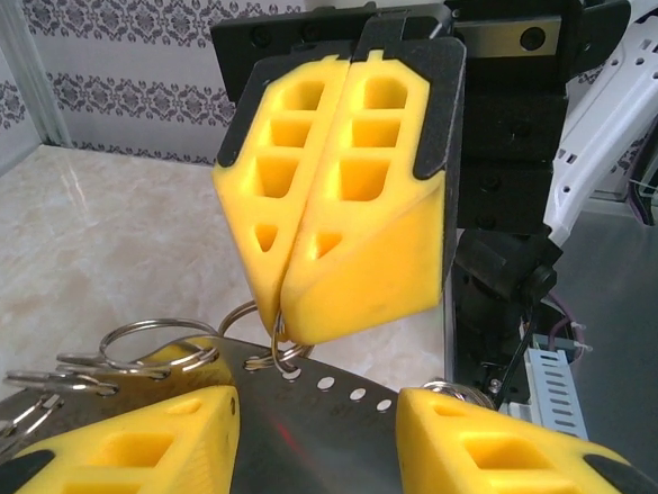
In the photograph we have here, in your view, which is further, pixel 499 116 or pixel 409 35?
pixel 499 116

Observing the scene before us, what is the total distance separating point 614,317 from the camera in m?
0.526

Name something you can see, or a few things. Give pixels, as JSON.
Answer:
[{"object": "small wire ring", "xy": [290, 364]}]

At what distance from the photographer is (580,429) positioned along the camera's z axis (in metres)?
0.420

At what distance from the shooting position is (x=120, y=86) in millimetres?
753

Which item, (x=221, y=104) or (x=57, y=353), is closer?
(x=57, y=353)

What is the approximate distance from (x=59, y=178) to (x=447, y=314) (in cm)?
63.4

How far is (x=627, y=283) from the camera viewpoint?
22.47 inches

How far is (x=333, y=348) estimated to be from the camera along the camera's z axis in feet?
1.565

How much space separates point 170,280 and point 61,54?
1.623 feet

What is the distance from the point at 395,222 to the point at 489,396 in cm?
41.2

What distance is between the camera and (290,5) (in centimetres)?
62.1

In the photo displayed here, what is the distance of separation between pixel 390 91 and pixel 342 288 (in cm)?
4.8

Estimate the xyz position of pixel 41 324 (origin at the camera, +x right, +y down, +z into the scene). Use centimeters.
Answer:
(-32.3, 8.7, 48.1)

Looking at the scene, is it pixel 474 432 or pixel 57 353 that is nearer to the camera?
pixel 474 432

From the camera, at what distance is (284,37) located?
12.8 cm

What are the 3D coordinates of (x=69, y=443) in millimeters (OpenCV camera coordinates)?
(-40, 30, 66)

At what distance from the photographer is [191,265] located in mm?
564
